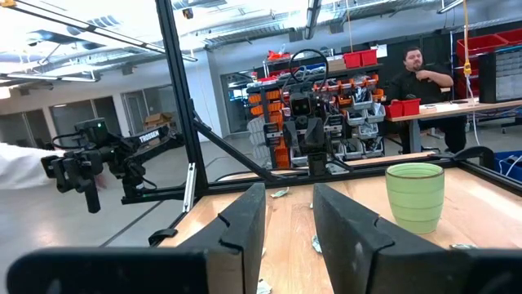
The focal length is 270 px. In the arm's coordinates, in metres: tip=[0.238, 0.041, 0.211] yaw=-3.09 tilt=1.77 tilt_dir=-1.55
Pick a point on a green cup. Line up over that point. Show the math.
Green cup: at (413, 179)
Where the gripper would land: below the image
Offset right in the image ≈ 0.211 m
Offset up in the image ≈ 0.300 m
Image right, in the arm's axes = (cos(yaw), sin(yaw)) = (cos(-3.09), sin(-3.09)) = (-0.999, -0.052)
Image up, in the arm's axes = (-sin(yaw), cos(yaw)) = (0.052, -0.999)
Move = offset right * image right + offset up * image up = 0.211 * (-0.999, -0.052) + 0.300 * (0.052, -0.999) = (-0.195, -0.311) m
Goal = tip + move = (0.238, 0.041) + (-0.195, -0.311) = (0.043, -0.270) m
Length of the move = sqrt((-0.195)^2 + (-0.311)^2) = 0.367 m
Lined up before moving (within 0.02 m)? 0.367 >= 0.02, so no
